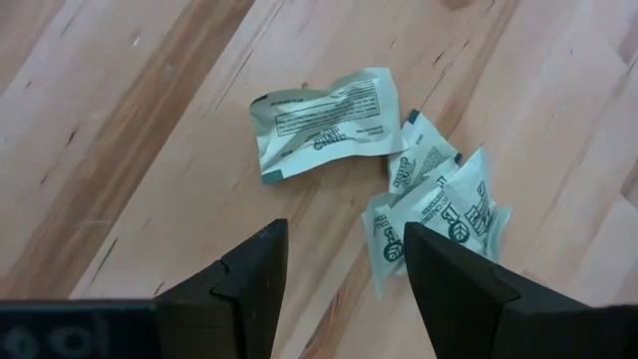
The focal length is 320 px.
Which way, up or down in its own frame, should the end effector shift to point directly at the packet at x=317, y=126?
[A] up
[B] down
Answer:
A
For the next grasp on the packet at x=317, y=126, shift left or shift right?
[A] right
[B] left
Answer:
B
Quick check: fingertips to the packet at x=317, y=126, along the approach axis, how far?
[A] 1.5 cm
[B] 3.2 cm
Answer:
B
